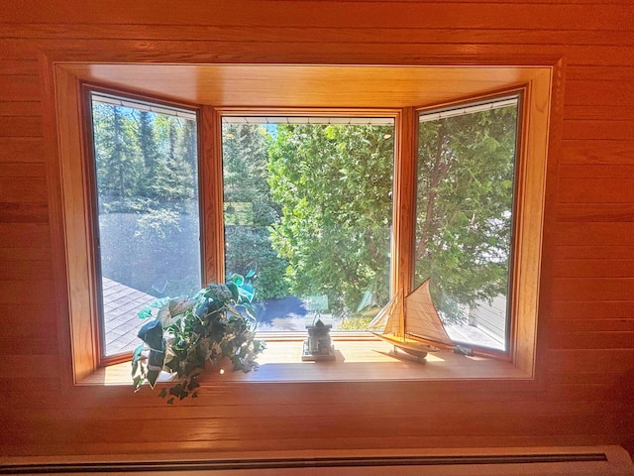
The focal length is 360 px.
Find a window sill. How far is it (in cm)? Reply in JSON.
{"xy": [341, 368], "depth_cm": 121.6}
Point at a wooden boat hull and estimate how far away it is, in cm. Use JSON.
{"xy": [408, 345], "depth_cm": 125.4}
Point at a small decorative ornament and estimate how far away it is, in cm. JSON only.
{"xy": [318, 342], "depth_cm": 129.5}
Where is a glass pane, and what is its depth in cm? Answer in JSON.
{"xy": [144, 212], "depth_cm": 127.7}
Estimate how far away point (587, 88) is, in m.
1.051
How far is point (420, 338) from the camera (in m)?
1.274
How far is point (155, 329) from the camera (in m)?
1.087
